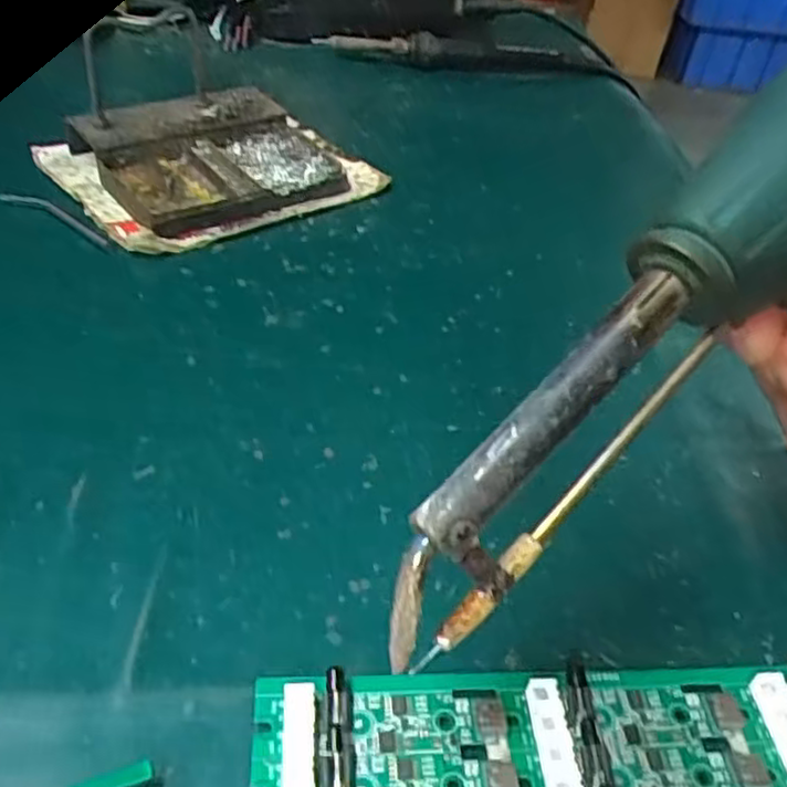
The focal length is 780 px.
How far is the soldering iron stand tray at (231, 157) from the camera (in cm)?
41.3
